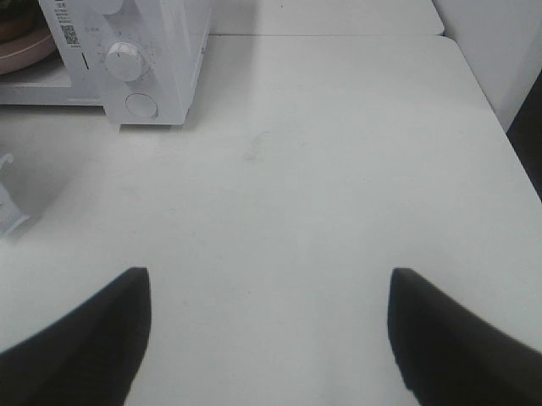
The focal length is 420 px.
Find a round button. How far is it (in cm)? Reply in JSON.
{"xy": [141, 105], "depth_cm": 49.7}
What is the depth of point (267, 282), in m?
0.388
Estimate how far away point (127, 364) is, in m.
0.101
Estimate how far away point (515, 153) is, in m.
0.499
